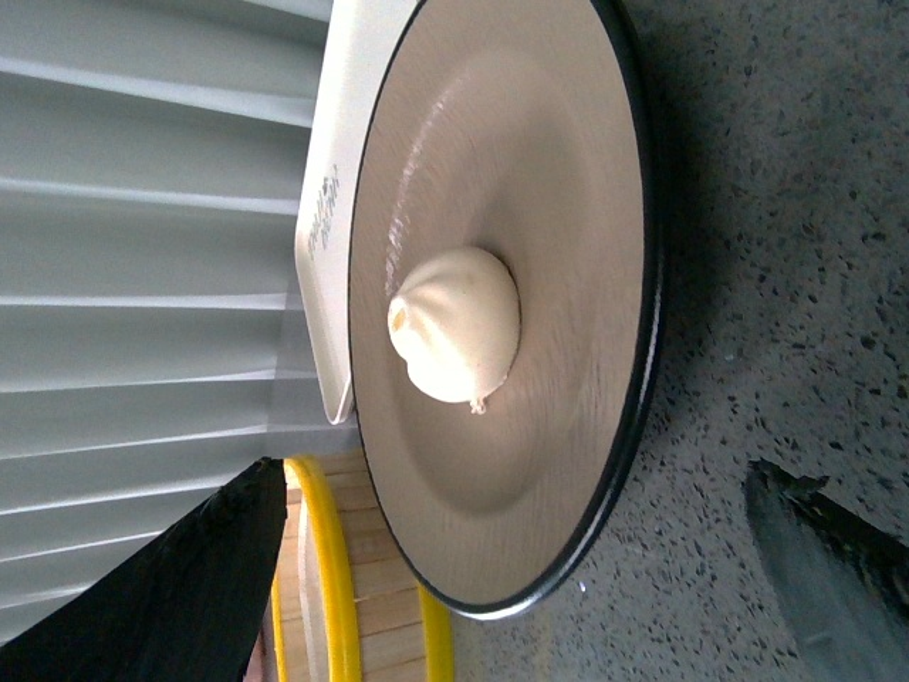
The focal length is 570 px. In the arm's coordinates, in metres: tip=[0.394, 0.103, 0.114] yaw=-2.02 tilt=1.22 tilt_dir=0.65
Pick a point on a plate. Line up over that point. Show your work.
Plate: at (509, 142)
Going straight down, the gripper lands at: (801, 438)
Offset right in the image: about -0.102 m
Offset up in the image: about 0.089 m
Image right, in the arm's axes = (cos(yaw), sin(yaw)) = (cos(-2.02), sin(-2.02)) = (-0.434, -0.901)
Image up, in the arm's axes = (-sin(yaw), cos(yaw)) = (0.901, -0.434)
Move = offset right * image right + offset up * image up = -0.102 * (-0.434, -0.901) + 0.089 * (0.901, -0.434) = (0.124, 0.053) m
Goal = tip + move = (0.394, 0.103) + (0.124, 0.053) = (0.518, 0.156) m
Length of the move = sqrt(0.124^2 + 0.053^2) = 0.135 m
Lined up already (within 0.02 m)? 0.135 >= 0.02, so no
